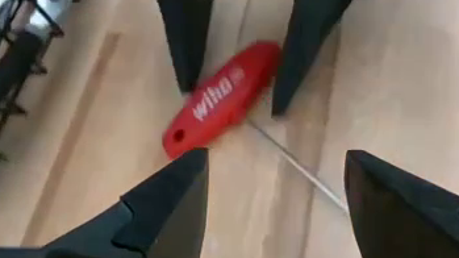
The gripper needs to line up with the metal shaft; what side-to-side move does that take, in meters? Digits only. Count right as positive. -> +0.017
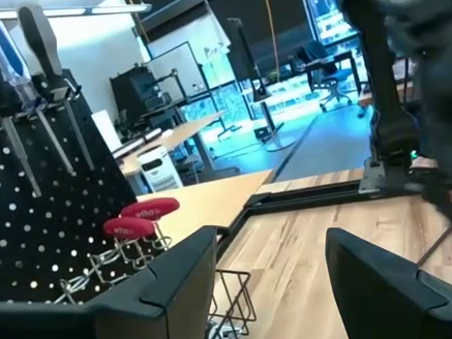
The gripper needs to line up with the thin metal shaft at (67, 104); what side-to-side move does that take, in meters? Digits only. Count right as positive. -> -0.211
